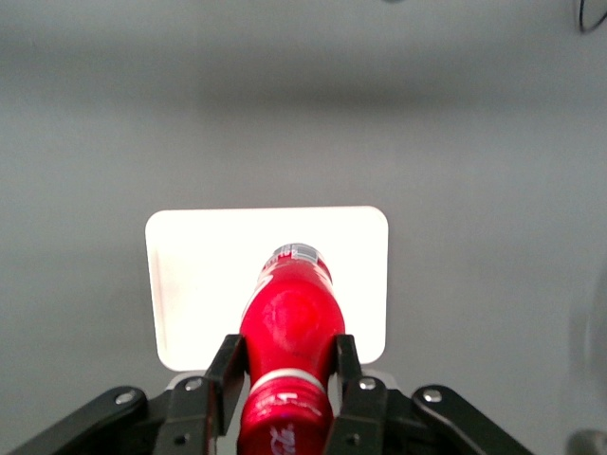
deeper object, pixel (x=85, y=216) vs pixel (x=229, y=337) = Pixel (x=85, y=216)
